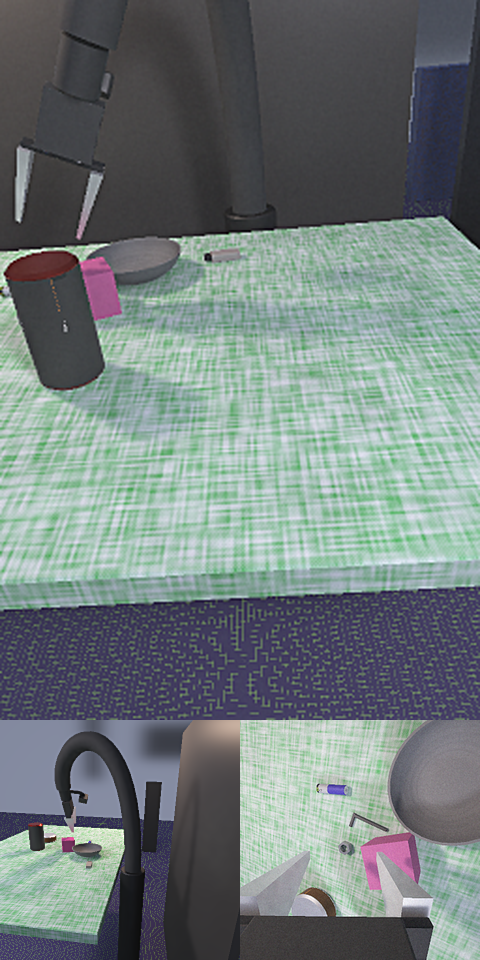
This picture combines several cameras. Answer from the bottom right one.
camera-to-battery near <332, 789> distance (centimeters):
24.9
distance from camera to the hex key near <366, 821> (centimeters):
24.8
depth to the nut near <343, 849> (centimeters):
27.7
